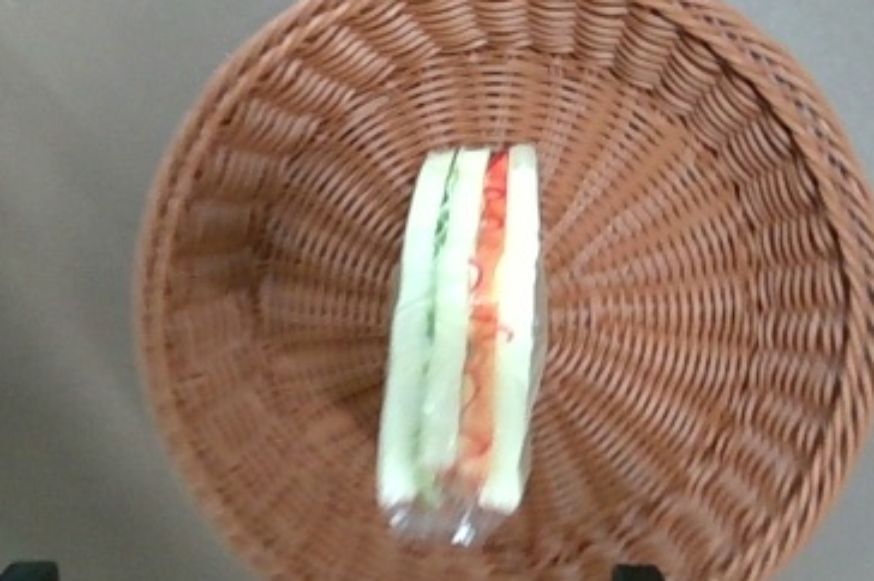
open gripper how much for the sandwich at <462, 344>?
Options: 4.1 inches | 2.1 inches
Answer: 2.1 inches
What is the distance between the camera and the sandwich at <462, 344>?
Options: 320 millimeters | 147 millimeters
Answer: 320 millimeters
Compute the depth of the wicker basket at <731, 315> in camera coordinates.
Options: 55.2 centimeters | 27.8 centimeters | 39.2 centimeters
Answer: 39.2 centimeters
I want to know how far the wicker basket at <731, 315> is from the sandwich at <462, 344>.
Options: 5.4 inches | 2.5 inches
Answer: 5.4 inches
